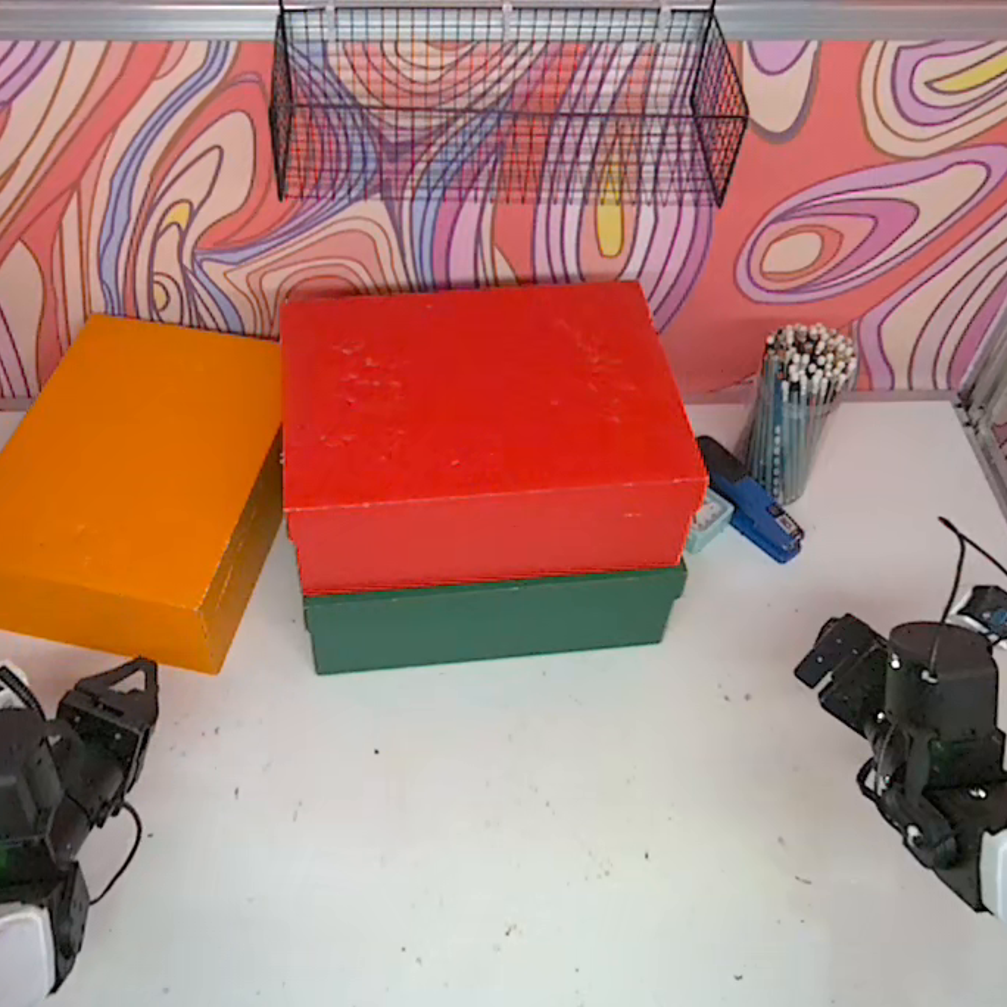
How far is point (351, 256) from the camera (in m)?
1.126
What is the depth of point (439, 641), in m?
0.971
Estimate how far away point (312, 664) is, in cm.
99.6
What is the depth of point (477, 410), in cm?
91.9
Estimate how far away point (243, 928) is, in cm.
99.0
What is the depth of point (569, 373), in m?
0.934
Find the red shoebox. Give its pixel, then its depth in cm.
(505, 435), 89.1 cm
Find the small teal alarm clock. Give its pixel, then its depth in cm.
(714, 514), 109.3 cm
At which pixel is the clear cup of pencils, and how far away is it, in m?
(807, 368), 1.007 m
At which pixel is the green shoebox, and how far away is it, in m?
(633, 610), 0.943 m
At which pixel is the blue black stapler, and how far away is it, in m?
(750, 505), 1.092 m
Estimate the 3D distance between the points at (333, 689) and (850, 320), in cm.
69.7
